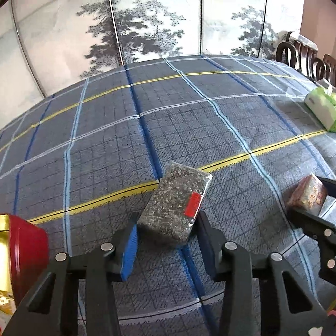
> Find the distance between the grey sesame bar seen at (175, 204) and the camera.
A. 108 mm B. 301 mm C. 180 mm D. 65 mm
A
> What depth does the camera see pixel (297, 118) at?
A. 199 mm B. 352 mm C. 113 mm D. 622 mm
A
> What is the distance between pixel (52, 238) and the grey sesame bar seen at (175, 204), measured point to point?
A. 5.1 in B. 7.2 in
A
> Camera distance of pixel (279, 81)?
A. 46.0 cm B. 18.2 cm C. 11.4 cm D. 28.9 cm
D
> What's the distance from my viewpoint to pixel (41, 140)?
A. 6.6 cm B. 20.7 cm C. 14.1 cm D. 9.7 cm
B
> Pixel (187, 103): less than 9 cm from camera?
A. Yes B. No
B
